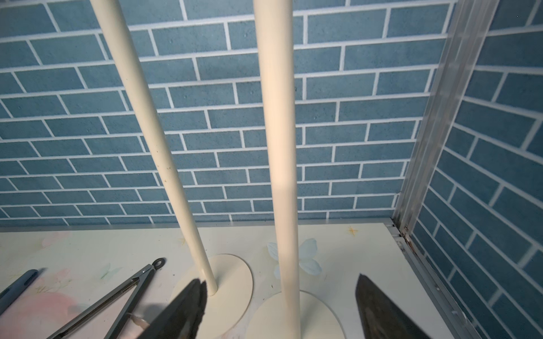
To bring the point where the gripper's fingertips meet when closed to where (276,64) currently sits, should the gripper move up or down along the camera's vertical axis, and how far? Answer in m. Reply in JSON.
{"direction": "up", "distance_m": 0.104}

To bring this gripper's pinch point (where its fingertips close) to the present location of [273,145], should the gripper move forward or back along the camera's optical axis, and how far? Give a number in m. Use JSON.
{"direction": "forward", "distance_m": 0.018}

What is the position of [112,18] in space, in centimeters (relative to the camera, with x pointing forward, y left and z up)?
(15.5, 13.2, 11.9)

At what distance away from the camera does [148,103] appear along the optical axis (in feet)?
0.618

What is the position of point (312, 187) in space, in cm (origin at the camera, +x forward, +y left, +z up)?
(44.0, -8.9, -2.6)

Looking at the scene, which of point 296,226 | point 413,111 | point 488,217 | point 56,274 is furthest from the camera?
point 56,274

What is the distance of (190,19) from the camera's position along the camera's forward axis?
312 millimetres

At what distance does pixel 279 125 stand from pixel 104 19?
0.173 meters

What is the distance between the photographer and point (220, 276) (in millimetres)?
358

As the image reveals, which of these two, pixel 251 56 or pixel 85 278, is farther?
pixel 85 278

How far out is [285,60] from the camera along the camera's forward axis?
0.323 ft

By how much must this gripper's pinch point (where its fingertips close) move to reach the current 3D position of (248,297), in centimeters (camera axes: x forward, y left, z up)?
(22.9, 4.5, -14.2)

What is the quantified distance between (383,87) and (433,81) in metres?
0.086

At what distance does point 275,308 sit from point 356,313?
127 millimetres

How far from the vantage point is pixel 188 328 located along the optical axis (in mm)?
82

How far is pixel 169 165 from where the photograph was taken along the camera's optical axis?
22.0cm

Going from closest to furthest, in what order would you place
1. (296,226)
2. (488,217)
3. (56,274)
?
(296,226) < (488,217) < (56,274)

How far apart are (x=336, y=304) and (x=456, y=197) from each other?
27.7 centimetres

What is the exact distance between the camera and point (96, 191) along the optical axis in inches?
19.54

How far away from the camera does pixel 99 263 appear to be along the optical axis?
40.5cm

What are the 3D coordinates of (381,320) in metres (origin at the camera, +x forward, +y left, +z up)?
(0.071, -0.040, -0.050)

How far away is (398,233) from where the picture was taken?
0.440 metres

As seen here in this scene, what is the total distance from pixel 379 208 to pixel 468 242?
6.56 inches

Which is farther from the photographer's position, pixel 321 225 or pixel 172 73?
pixel 321 225

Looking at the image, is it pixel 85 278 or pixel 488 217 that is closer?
pixel 488 217

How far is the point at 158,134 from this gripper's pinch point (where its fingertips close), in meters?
0.188

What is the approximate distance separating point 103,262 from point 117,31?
0.447 metres
